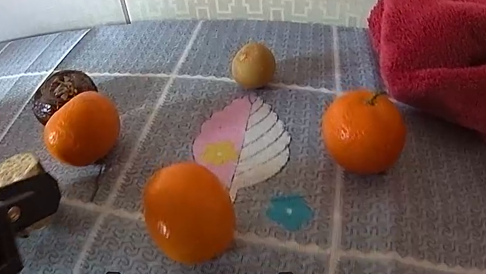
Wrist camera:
Ranking the red towel and the dark wrinkled fruit near (64, 84) by distance from the camera, which comes out farther?
dark wrinkled fruit

gripper aperture needed for the small yellow-brown fruit near (255, 63)? Report lengths in inches. No need to be exact. Number only.
1

